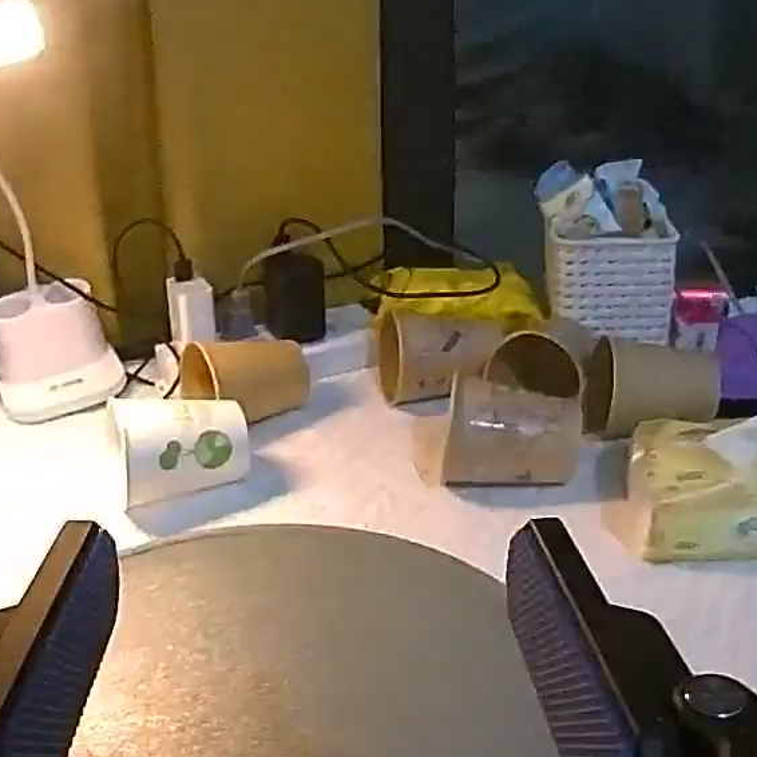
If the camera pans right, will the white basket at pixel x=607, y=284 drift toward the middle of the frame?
Yes.
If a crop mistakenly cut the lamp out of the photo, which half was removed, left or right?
Left.
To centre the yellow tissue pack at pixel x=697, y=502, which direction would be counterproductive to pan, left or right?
Left.
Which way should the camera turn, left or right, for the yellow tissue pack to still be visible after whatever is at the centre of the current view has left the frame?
Right.
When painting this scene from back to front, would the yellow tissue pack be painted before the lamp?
No.
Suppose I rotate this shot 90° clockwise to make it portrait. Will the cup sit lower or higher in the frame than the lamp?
Lower.
